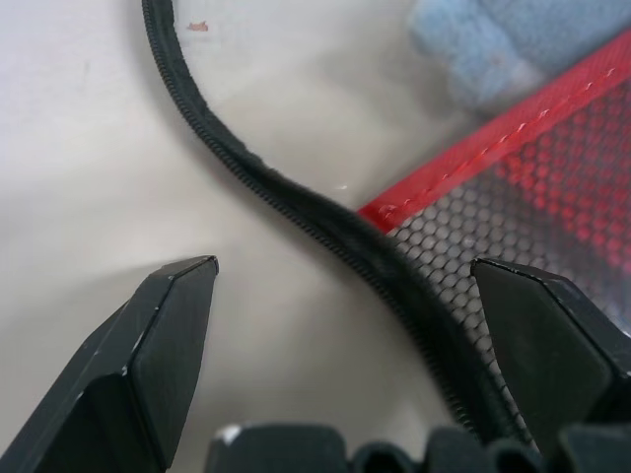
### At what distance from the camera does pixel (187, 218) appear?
approx. 10.9 cm

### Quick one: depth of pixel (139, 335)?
approx. 6.4 cm

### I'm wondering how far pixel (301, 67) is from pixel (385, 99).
approx. 3.0 cm

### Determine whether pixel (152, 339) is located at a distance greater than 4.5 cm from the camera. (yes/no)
yes

